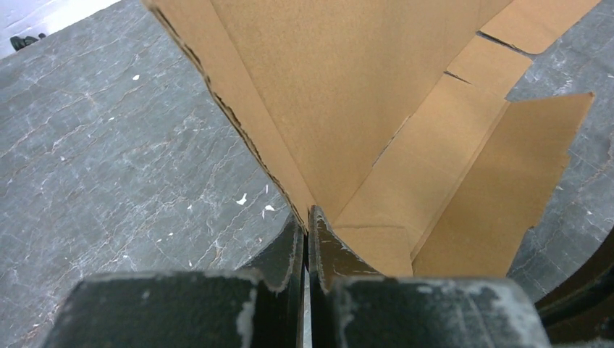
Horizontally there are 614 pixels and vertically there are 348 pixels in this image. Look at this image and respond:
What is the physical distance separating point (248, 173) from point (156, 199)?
8.5 cm

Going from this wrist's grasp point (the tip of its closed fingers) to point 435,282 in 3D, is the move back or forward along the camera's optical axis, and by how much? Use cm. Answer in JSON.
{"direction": "back", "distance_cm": 11.6}

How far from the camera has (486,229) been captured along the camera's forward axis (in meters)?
0.226

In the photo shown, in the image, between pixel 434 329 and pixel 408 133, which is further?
pixel 408 133

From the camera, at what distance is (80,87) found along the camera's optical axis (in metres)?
0.347

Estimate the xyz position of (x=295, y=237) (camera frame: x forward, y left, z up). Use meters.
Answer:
(0.105, 0.006, -0.021)

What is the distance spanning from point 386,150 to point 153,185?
0.207 m

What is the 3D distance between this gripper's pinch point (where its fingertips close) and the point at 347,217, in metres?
0.100

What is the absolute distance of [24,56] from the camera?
1.257ft

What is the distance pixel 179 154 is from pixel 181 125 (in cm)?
3.2

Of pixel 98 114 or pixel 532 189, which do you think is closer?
pixel 532 189

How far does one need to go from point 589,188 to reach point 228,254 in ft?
0.903

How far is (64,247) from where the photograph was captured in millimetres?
265

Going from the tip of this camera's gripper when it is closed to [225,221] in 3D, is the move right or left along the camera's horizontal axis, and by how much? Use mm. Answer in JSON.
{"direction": "left", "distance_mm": 69}

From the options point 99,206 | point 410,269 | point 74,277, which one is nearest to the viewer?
point 410,269

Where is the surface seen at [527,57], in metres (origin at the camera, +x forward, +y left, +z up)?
(0.285, -0.198, 0.108)

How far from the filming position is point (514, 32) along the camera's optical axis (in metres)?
0.297

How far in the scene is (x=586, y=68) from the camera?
0.272 m

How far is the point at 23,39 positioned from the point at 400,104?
483mm

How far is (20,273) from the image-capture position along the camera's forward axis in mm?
261

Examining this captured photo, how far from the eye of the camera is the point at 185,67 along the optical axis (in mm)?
337

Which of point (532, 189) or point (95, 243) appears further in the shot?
point (95, 243)

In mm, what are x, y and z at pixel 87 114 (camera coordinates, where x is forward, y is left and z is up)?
(327, 237, 63)

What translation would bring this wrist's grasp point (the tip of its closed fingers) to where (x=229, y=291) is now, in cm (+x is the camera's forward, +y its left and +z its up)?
(-11.7, 0.7, 0.6)

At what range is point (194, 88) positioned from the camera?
0.323 m

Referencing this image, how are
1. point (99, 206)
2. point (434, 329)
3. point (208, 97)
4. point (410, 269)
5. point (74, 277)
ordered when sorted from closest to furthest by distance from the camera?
point (434, 329)
point (410, 269)
point (74, 277)
point (99, 206)
point (208, 97)

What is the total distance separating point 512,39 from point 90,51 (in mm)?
462
